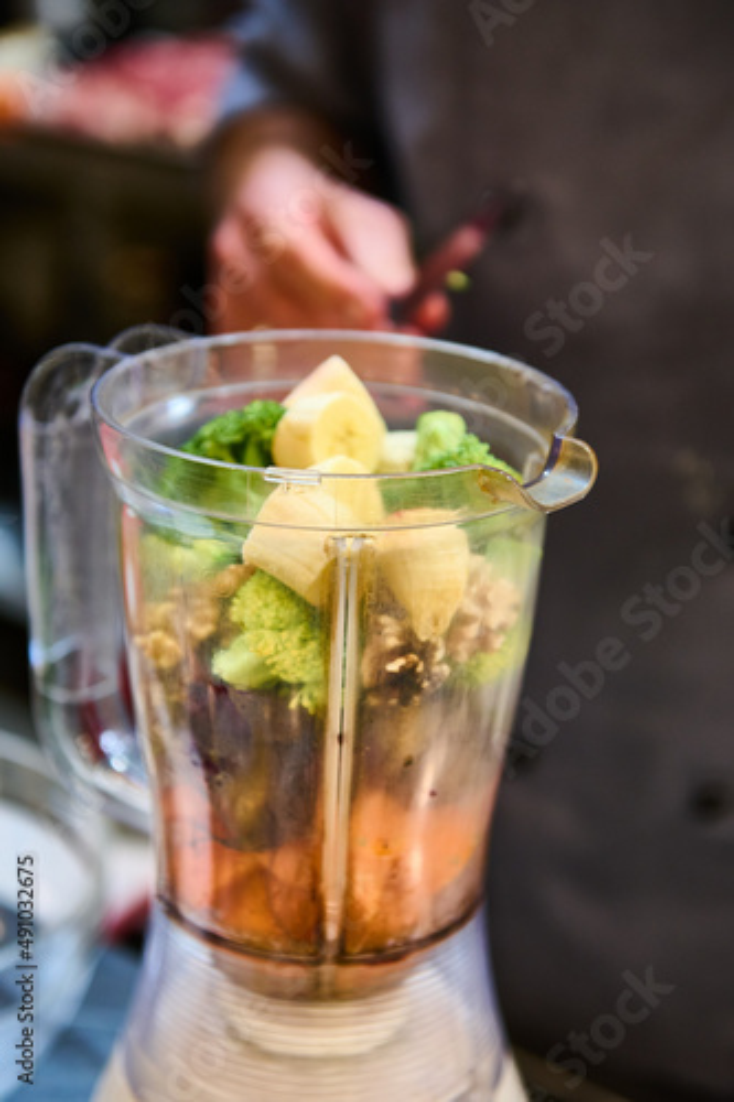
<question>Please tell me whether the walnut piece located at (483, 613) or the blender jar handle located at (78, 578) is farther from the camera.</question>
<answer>The blender jar handle</answer>
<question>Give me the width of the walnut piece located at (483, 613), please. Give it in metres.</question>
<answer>~0.016 metres</answer>
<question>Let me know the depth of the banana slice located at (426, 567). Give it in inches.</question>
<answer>~19.0 inches</answer>
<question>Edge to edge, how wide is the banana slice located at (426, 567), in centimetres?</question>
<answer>~2.3 centimetres</answer>
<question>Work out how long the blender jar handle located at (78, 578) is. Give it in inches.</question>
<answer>~6.1 inches</answer>
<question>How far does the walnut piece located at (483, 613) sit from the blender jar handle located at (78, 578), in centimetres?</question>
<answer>~15.6 centimetres</answer>
